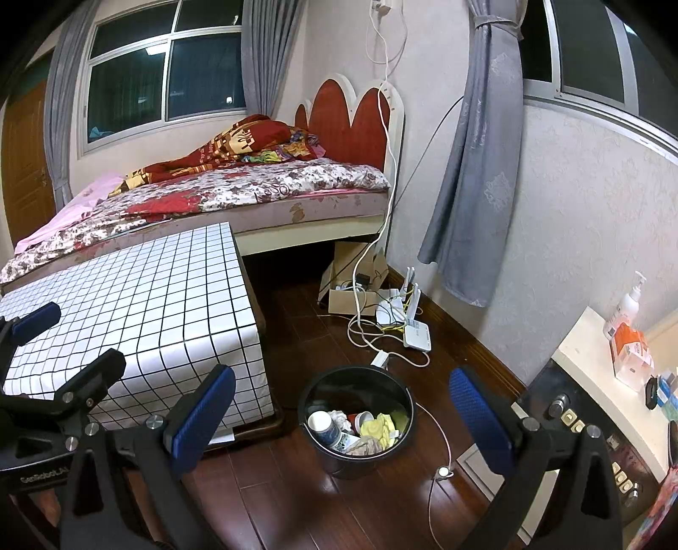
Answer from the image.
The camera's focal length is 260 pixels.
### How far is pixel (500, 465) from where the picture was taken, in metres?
~0.061 m

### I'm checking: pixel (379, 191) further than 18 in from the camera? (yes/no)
yes

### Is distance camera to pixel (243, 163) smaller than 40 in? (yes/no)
no

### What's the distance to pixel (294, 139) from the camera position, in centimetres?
~147.7 cm

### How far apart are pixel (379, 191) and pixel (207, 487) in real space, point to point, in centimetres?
~123.6 cm

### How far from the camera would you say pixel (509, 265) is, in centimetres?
~71.3 cm

